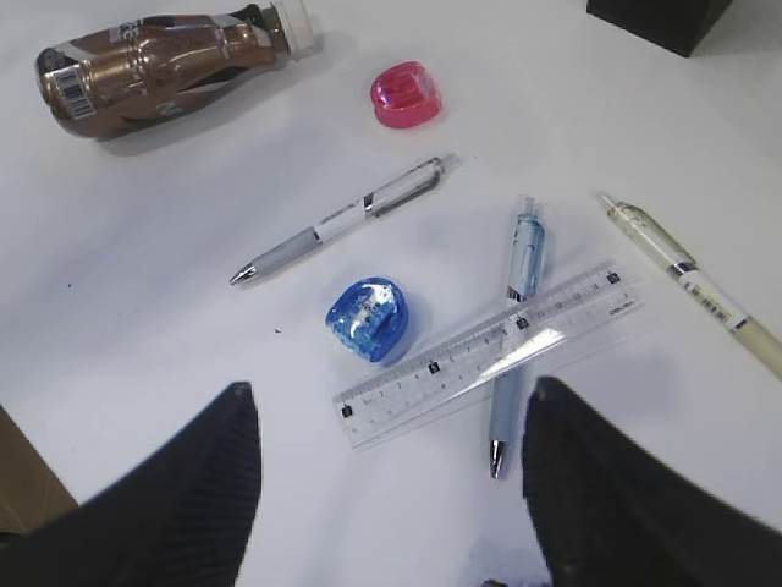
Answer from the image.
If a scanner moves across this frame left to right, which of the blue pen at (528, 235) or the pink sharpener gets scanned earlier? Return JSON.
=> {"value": "the pink sharpener"}
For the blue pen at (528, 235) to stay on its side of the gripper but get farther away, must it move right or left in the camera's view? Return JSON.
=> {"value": "right"}
